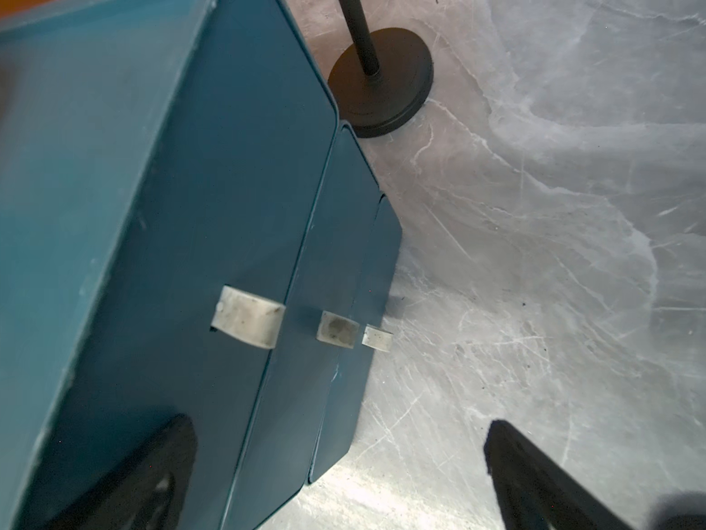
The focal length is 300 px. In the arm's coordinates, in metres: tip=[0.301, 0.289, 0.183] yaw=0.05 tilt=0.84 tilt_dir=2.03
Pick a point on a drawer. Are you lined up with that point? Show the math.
Drawer: pixel (300, 369)
Spot straight below the gripper: (424, 391)
Gap right in the image ≈ -0.042 m
Gap up in the image ≈ 0.017 m
Image right, in the arm's axes = (cos(yaw), sin(yaw)) = (cos(0.05), sin(0.05)) = (0.999, 0.050)
Image up, in the arm's axes = (-sin(yaw), cos(yaw)) = (-0.050, 0.999)
Move = gap right · image right + gap up · image up = -0.042 · (0.999, 0.050) + 0.017 · (-0.050, 0.999) = (-0.043, 0.015) m
New position = tip + move = (0.301, 0.289) + (-0.043, 0.015) = (0.258, 0.304) m
Length of the move = √((-0.043)² + 0.015²) = 0.046 m
Lined up (within 0.02 m)? 0.046 ≥ 0.02, so no
